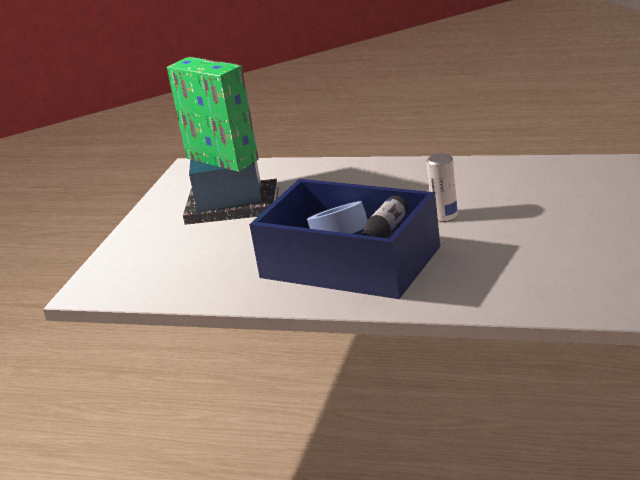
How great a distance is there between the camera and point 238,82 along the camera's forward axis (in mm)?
2221

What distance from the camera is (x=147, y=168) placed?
4.57 metres

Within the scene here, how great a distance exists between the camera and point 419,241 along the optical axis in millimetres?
2017

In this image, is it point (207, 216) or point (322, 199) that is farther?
point (207, 216)

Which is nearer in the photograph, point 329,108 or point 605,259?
point 605,259

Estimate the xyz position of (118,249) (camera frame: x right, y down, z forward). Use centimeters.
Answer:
(-43.0, 2.0, 229.7)

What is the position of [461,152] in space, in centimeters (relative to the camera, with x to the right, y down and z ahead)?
(56.1, -34.7, 426.9)

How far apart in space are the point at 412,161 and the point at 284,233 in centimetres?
56.6

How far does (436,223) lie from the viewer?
208.2 cm

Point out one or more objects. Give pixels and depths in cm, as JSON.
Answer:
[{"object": "box", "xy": [213, 112], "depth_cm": 224.3}, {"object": "can", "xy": [443, 185], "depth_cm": 215.8}]

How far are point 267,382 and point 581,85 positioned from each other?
2.34 meters

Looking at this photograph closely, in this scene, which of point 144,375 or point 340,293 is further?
point 144,375

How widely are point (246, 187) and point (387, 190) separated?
374mm

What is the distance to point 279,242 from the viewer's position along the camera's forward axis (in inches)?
80.10

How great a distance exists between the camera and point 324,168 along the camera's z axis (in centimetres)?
251.4

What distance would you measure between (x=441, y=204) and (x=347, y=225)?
0.24m

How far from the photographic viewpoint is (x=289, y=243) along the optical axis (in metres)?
2.02

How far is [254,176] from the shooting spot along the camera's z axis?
2.32 meters
